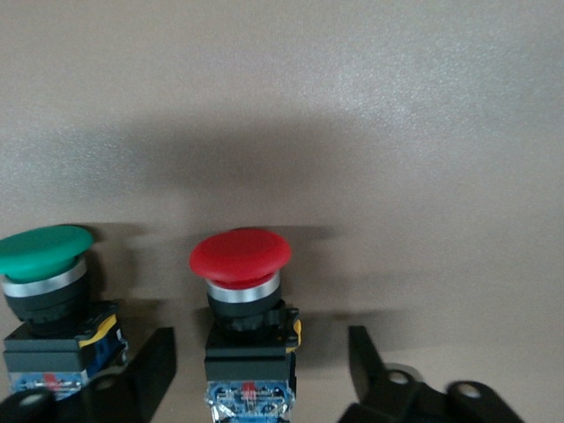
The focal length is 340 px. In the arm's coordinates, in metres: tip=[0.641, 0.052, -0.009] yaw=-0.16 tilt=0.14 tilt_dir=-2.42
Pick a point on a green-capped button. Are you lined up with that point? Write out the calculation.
Green-capped button: at (41, 253)
Going straight down, the gripper lands at: (261, 337)
Offset right in the image ~ -0.084 m
Offset up in the image ~ 0.050 m
Image right, in the arm's axes = (cos(yaw), sin(yaw)) = (cos(-0.16), sin(-0.16)) = (0.987, -0.159)
Image up, in the arm's axes = (-sin(yaw), cos(yaw)) = (0.159, 0.987)
Move = offset right * image right + offset up * image up = -0.084 * (0.987, -0.159) + 0.050 * (0.159, 0.987) = (-0.075, 0.063) m
Target = tip + move = (0.641, 0.052) + (-0.075, 0.063) = (0.566, 0.115) m
Distance to move = sqrt((-0.075)**2 + 0.063**2) = 0.098 m
Lined up (within 0.02 m)? 0.098 >= 0.02, so no
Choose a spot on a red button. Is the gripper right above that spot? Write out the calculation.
Red button: at (240, 259)
Going straight down, the gripper lands at: (261, 337)
Offset right in the image ~ -0.004 m
Offset up in the image ~ 0.048 m
Image right, in the arm's axes = (cos(yaw), sin(yaw)) = (cos(-0.16), sin(-0.16)) = (0.987, -0.159)
Image up, in the arm's axes = (-sin(yaw), cos(yaw)) = (0.159, 0.987)
Move = offset right * image right + offset up * image up = -0.004 * (0.987, -0.159) + 0.048 * (0.159, 0.987) = (0.004, 0.048) m
Target = tip + move = (0.641, 0.052) + (0.004, 0.048) = (0.645, 0.100) m
Distance to move = sqrt(0.004**2 + 0.048**2) = 0.048 m
Lined up (within 0.02 m)? 0.048 >= 0.02, so no
